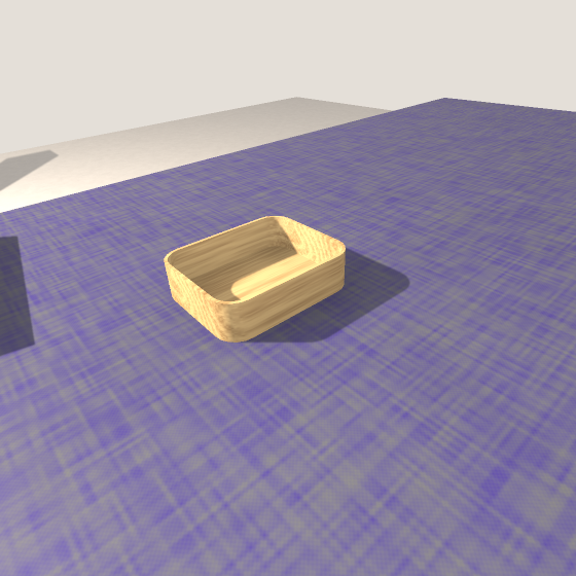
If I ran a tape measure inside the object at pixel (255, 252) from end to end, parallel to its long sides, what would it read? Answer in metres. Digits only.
0.116

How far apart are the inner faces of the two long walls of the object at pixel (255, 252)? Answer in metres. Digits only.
0.094

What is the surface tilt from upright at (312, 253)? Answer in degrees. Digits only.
1

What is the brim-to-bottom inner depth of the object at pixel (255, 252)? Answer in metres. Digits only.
0.030

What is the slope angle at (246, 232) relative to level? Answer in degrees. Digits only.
90

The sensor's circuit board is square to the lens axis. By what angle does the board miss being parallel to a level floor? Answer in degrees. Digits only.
57

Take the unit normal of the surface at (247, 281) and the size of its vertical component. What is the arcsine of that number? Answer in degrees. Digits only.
90

